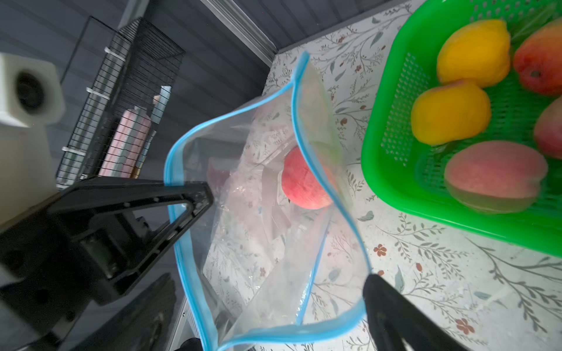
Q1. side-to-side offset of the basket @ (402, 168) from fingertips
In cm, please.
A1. 18.4 cm right

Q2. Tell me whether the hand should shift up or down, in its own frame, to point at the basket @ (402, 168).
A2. down

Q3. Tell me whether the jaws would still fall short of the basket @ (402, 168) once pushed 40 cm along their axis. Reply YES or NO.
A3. NO

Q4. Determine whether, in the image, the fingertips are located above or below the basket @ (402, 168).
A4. below

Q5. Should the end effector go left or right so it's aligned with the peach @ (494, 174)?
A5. right

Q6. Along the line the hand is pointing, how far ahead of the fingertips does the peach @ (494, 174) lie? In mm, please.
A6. ~102 mm

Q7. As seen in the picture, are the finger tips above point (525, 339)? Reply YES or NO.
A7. YES

